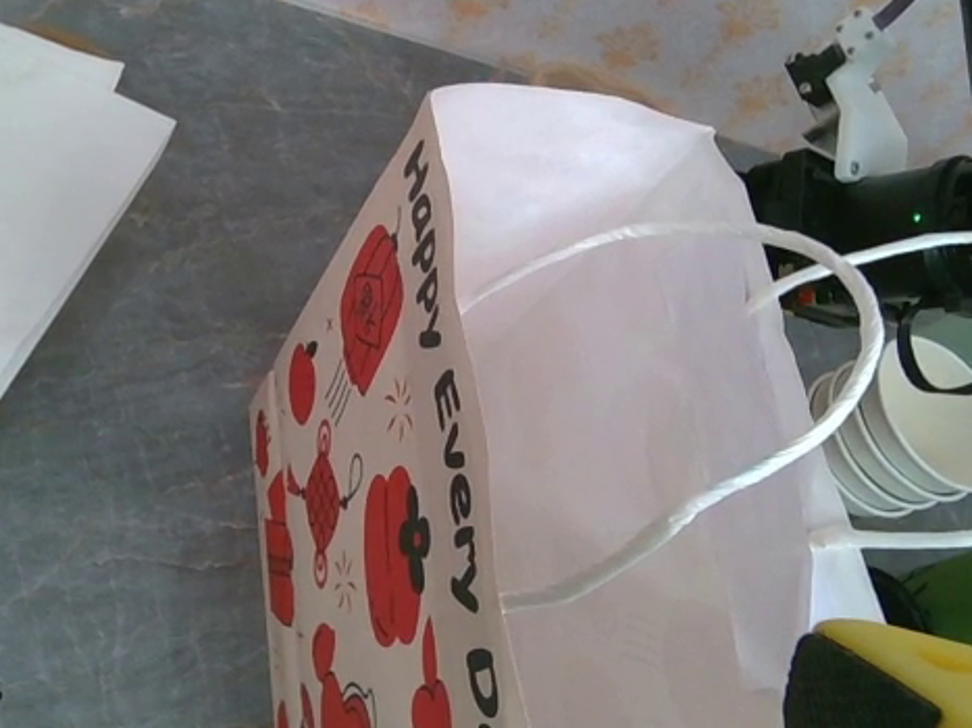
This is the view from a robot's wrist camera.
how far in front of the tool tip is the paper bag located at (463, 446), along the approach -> 10.7cm.
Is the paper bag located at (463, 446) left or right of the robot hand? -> Right.
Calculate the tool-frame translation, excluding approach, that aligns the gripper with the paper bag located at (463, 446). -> Right by 1.8cm / down by 3.9cm.
